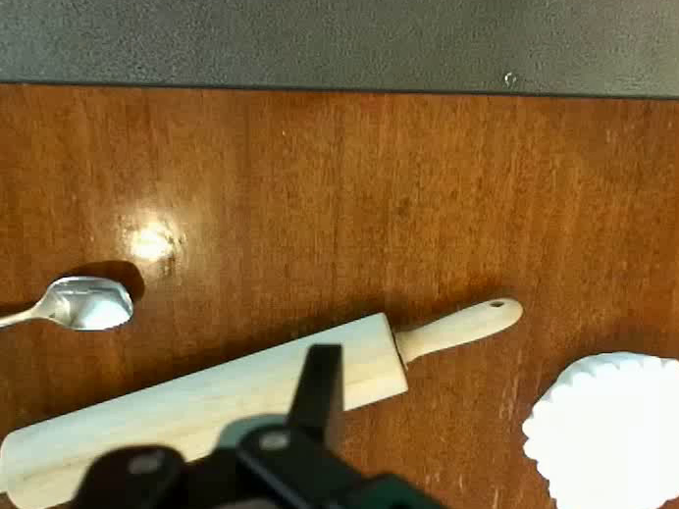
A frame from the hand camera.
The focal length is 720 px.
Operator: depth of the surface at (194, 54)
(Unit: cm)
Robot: It's roughly 115.9 cm from the lens.
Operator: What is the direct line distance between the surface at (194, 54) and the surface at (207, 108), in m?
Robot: It comes to 0.739 m.
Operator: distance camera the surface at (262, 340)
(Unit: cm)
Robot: 51.7 cm or so.
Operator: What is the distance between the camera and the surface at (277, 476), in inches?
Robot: That's 4.2 in.
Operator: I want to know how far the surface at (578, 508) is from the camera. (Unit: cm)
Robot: About 45.7 cm from the camera.
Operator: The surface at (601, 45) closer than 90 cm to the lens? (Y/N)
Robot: N
